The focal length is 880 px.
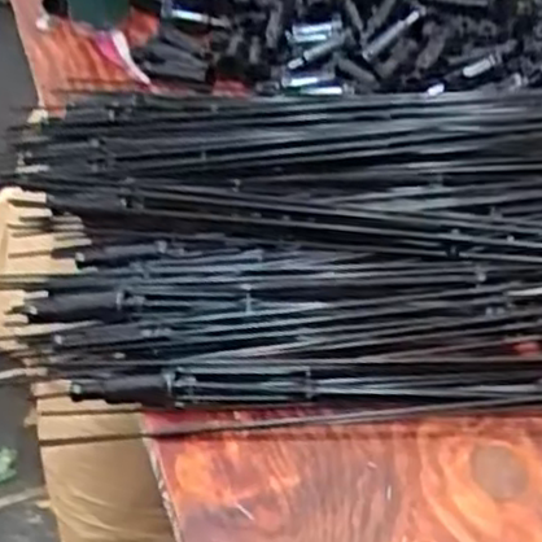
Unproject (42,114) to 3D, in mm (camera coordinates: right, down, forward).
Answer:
(-189, -126, 739)

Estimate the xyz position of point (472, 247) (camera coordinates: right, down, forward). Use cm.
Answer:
(12.8, -1.3, 57.7)

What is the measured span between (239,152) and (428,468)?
29.9 cm

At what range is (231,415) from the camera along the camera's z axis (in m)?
0.526

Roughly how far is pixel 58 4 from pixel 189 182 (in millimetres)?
366

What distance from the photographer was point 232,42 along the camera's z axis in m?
0.841

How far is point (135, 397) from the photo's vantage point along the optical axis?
1.734 ft

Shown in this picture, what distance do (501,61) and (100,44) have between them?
36.9cm

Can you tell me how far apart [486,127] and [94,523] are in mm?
841

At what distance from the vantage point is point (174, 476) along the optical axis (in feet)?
1.623

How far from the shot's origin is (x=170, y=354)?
540 mm

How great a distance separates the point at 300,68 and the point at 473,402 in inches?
15.58

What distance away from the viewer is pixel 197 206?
630mm

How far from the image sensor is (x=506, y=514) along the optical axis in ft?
1.557

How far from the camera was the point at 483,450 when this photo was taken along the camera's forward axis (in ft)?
1.665

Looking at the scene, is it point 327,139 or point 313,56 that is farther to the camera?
point 313,56

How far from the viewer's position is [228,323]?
21.79 inches

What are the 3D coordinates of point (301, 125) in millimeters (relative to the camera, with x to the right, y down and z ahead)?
(23, -111, 709)

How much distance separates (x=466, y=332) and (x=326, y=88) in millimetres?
303
